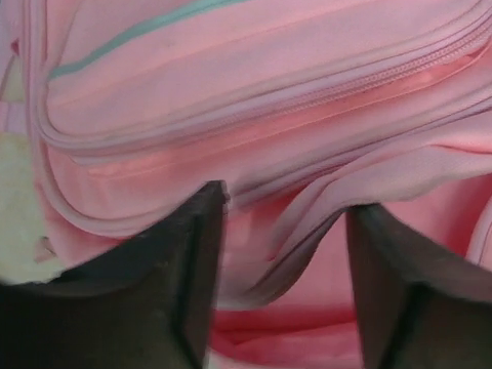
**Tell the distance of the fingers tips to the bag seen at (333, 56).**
49 mm in a straight line.

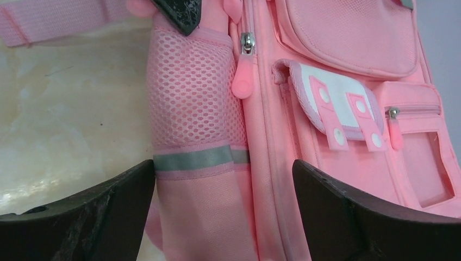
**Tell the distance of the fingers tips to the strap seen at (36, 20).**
178 mm in a straight line.

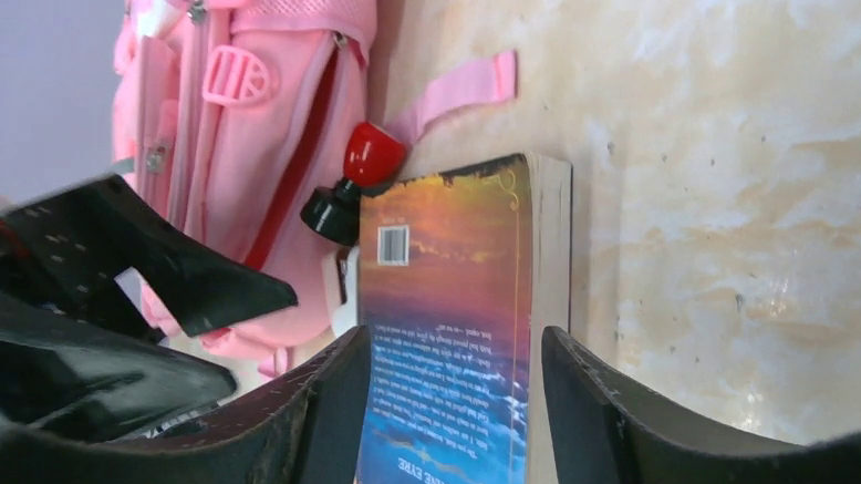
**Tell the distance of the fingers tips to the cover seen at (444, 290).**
96 mm in a straight line.

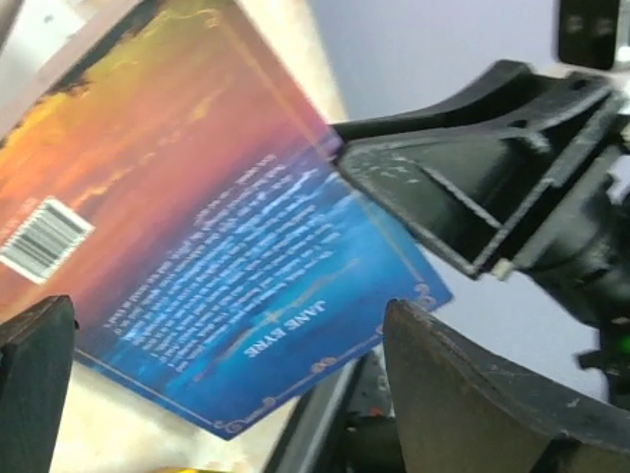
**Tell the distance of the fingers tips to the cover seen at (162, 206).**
106 mm in a straight line.

